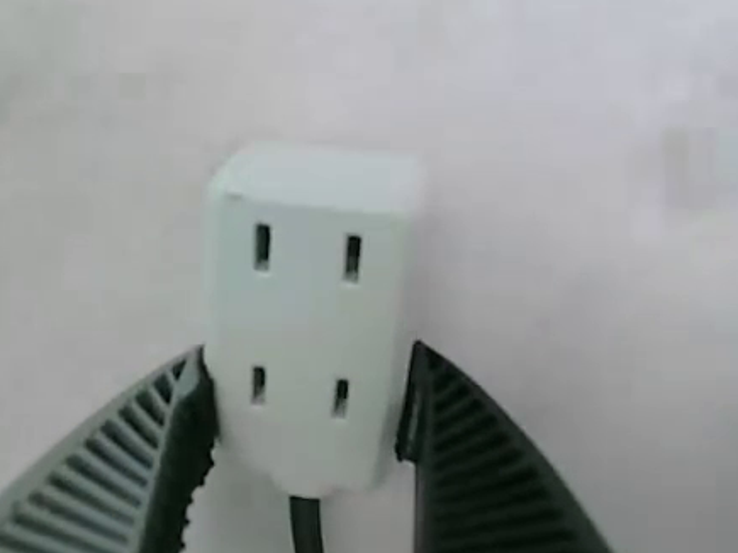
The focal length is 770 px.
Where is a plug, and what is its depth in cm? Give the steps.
Pixel: (309, 226)
Endpoints: (209, 315), (407, 329)
Size in the image = √((407 - 209)² + (329 - 315)²) = 198 px
True size ≈ 2.9 cm
Distance from the camera = focal length · true size / size in the image = 770 · 2.9 / 198 = 11.3 cm
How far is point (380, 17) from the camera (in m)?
0.11
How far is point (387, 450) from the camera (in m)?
0.12
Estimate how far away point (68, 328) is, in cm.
13.2
